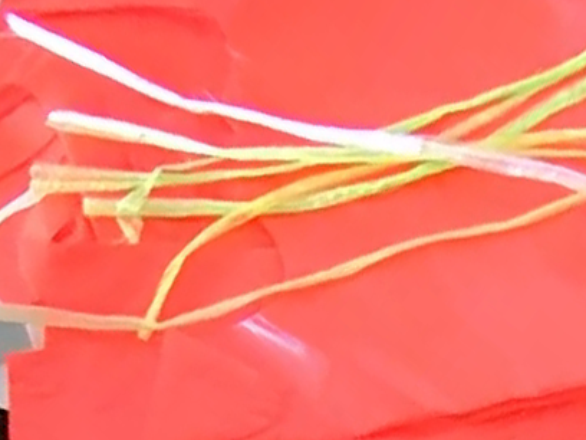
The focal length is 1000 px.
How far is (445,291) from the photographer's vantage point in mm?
472

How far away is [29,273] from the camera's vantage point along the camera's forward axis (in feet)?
1.60

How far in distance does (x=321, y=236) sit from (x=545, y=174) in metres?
0.12

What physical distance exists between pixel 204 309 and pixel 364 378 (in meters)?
0.08

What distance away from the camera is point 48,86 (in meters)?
0.55

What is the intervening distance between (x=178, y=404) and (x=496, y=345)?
0.485 ft

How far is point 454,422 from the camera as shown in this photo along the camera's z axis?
0.45 metres

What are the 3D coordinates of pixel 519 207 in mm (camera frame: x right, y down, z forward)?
(113, -6, 498)

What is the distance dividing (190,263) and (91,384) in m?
0.07

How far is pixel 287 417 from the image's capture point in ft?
1.45

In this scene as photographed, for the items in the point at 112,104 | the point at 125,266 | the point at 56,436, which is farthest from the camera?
the point at 112,104

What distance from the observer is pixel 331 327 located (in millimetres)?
469

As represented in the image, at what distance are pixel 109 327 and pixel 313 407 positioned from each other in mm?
102

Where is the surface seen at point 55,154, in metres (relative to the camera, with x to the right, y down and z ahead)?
(-0.126, -0.034, 0.541)

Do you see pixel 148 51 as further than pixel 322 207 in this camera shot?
Yes

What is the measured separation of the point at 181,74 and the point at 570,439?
0.29 meters

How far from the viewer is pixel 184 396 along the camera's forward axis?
44.4 centimetres

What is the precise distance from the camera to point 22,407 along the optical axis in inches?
17.60

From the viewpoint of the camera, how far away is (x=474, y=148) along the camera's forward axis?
20.34 inches

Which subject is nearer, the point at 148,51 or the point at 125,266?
the point at 125,266

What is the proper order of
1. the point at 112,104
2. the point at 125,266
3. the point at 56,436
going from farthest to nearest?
the point at 112,104 > the point at 125,266 > the point at 56,436

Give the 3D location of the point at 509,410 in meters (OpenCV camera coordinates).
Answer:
(0.099, 0.087, 0.452)
